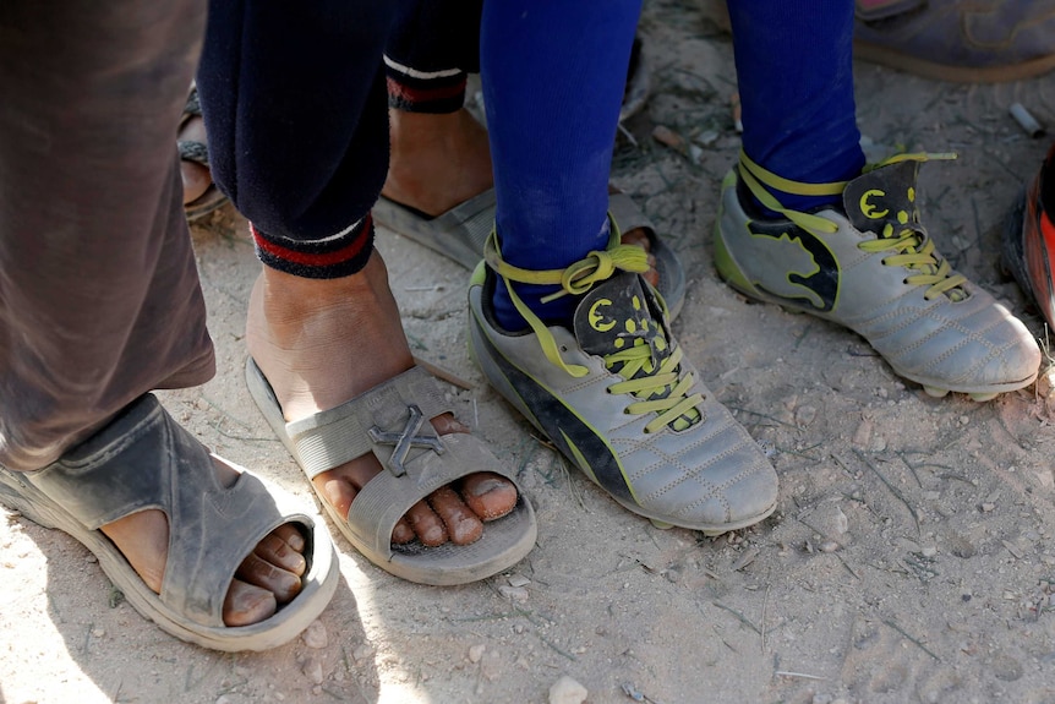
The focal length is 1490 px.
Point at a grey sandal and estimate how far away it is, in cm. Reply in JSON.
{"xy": [479, 224], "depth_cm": 98.4}
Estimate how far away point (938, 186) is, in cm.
106.5
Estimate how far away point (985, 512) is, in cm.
85.6
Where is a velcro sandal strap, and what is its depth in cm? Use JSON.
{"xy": [370, 421], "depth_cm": 82.6}
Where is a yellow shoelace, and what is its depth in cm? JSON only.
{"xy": [887, 241], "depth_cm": 91.8}
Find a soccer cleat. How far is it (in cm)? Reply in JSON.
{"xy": [872, 277], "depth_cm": 92.0}
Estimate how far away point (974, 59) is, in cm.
112.5
